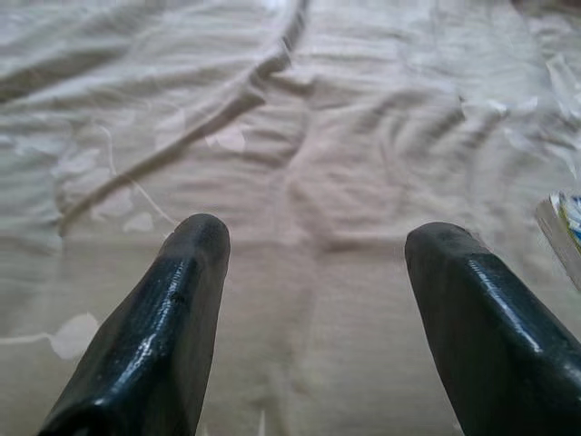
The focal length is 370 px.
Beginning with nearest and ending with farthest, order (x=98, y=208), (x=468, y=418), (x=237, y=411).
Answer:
(x=468, y=418)
(x=237, y=411)
(x=98, y=208)

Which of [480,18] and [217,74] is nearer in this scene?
[217,74]

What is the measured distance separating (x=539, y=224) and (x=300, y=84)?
21.0 centimetres

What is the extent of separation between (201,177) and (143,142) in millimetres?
47

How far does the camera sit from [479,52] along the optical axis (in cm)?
38.7

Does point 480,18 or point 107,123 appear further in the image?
point 480,18

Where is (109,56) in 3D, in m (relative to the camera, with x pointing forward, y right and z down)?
(0.278, -0.141, -0.124)

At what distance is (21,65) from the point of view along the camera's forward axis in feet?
0.835

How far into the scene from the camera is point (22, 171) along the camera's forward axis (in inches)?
8.48

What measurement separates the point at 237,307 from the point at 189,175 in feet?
0.305

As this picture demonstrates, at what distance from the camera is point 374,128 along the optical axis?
28.6cm

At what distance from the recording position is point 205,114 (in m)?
0.264

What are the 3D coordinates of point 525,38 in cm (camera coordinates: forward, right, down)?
(42.4, 27.3, -21.1)

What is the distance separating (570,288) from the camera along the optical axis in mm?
236

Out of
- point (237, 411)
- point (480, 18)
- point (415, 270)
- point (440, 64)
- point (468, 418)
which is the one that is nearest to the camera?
point (468, 418)

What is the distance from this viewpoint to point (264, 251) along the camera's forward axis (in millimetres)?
217

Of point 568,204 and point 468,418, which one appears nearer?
point 468,418

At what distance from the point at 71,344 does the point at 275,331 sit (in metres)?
0.099

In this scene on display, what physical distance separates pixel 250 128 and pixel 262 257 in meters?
0.103

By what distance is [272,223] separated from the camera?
0.228m

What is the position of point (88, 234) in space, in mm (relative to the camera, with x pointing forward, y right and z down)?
(203, -114, 9)

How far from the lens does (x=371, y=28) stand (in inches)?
14.74

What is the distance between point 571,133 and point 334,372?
311 millimetres
